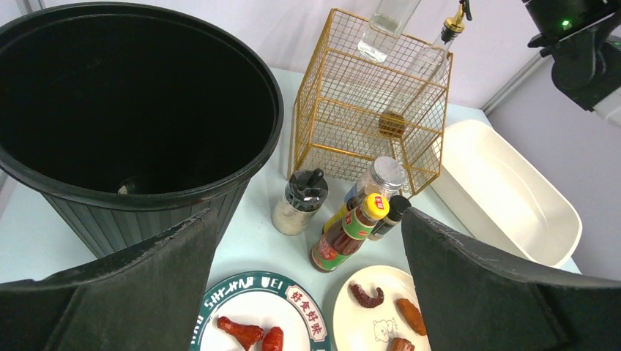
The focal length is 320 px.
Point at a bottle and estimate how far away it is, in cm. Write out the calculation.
Pixel: (341, 240)
Opposite edges: (340, 220), (361, 246)
Apparent span = sqrt((361 - 340)^2 + (246 - 220)^2) = 33 px
Actual span ≈ 4.7 cm
Distance = focal length * actual span / apparent span = 320 * 4.7 / 33 = 45.6 cm
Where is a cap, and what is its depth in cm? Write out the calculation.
Pixel: (376, 208)
Opposite edges: (367, 197), (385, 215)
Apparent span = sqrt((385 - 367)^2 + (215 - 197)^2) = 25 px
Actual span ≈ 3.1 cm
Distance = focal length * actual span / apparent span = 320 * 3.1 / 25 = 39.7 cm
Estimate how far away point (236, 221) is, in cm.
51.7
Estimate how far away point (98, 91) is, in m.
0.352
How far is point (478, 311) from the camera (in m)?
0.081
